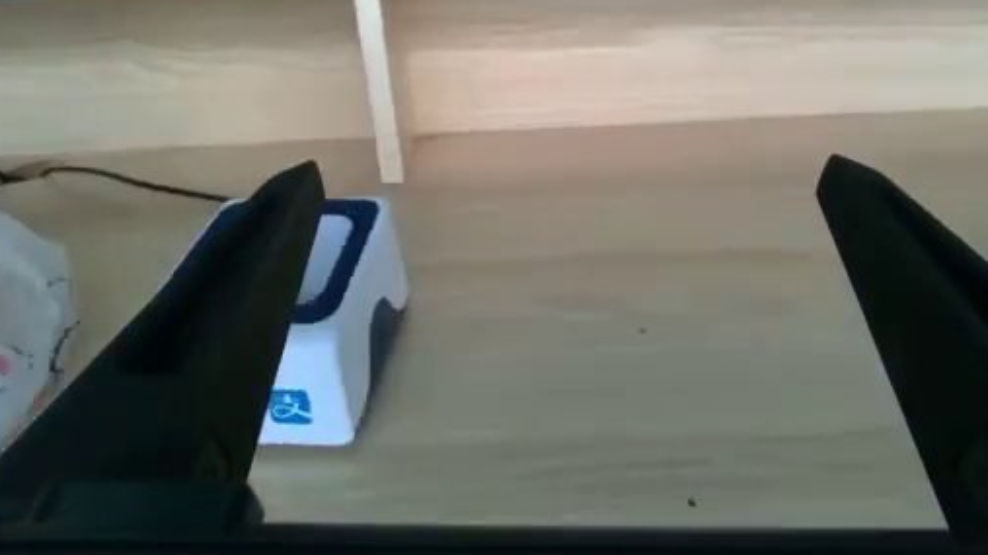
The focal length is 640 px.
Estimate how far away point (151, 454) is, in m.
0.07
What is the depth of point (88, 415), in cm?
6.9
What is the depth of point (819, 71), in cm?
58.4
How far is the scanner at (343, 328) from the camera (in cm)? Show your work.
Physical size ≈ 12.3 cm
Endpoints: (309, 445), (382, 198)
Apparent size = √((382 − 309)² + (445 − 198)²) = 258 px
Depth = focal length × physical size / apparent size = 640 × 12.3 / 258 = 30.5 cm
